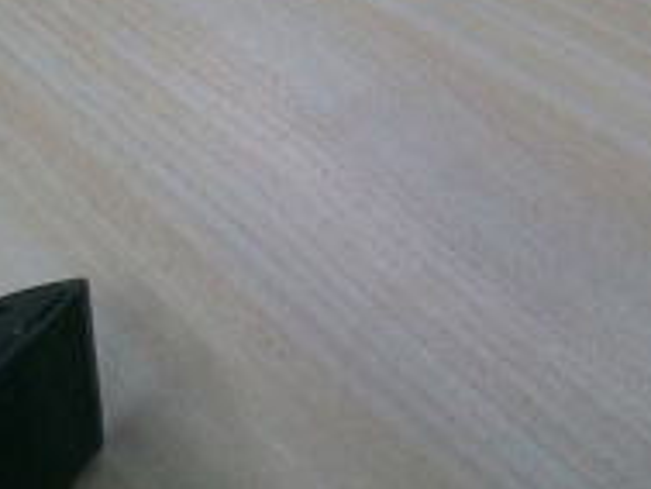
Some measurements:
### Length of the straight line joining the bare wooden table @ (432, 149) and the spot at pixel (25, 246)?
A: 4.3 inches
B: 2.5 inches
B

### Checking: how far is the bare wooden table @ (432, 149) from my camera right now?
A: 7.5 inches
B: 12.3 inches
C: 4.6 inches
C

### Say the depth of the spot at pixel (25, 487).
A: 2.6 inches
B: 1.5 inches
A

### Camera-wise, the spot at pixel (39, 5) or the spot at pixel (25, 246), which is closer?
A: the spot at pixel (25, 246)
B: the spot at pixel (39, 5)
A

